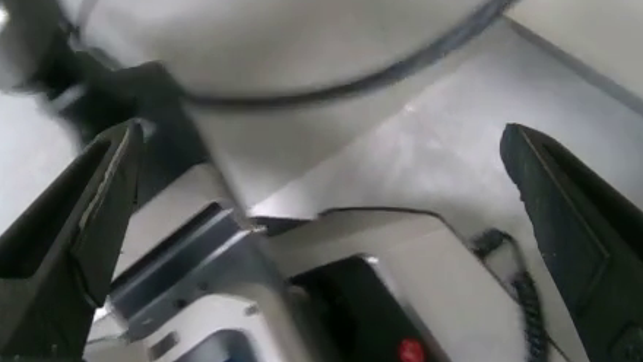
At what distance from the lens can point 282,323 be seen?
47.2 cm

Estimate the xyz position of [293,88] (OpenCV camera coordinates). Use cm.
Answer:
(-5.5, -17.0, 85.7)

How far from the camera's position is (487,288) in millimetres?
774

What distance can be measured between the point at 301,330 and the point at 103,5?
19.69 inches

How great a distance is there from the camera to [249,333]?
46.0cm

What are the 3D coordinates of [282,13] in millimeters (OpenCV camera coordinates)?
(-64, -269, 746)

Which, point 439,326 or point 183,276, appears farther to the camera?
point 439,326

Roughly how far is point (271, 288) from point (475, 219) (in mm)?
467

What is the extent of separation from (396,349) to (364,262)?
132 millimetres

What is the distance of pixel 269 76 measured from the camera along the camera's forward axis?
82.0cm

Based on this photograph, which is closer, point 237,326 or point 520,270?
point 237,326

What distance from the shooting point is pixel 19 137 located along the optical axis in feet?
2.074

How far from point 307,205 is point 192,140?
0.462 meters

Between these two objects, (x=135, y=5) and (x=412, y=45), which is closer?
(x=135, y=5)

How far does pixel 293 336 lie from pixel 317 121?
544 mm

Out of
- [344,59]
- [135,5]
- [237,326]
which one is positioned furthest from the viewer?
[344,59]

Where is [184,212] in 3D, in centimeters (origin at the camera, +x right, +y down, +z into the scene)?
(-15.0, 3.4, 51.0)

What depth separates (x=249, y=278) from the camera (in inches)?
19.68

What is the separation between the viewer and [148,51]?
690mm

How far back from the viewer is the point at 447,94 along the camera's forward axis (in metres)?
0.969

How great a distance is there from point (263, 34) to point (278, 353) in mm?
508

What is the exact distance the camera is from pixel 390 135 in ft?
3.226

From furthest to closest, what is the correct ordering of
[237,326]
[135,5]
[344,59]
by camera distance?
1. [344,59]
2. [135,5]
3. [237,326]
